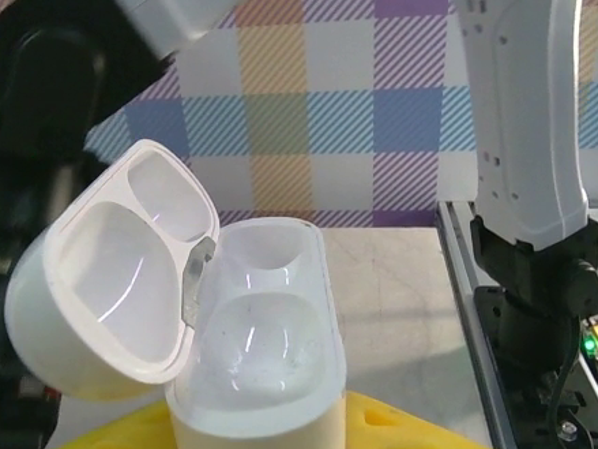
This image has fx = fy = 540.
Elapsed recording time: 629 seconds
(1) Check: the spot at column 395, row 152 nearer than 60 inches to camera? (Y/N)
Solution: Y
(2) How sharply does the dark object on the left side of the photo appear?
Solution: It appears blurred and out of focus.
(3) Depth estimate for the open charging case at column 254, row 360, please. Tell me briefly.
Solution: Maybe 2.5 inches.
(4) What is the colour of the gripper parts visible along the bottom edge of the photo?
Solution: Yellow.
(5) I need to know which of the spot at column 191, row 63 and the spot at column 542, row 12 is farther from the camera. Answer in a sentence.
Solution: The spot at column 191, row 63 is further away.
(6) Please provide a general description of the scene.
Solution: An open white case with empty, rounded compartments is seen up close, with yellow parts on either side of its base. Behind it are a pale surface and a checked, multicoloured backdrop. White and black mechanical parts are visible on the right, and a dark, blurred object occupies the left.
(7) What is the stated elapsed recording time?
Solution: 629 seconds.
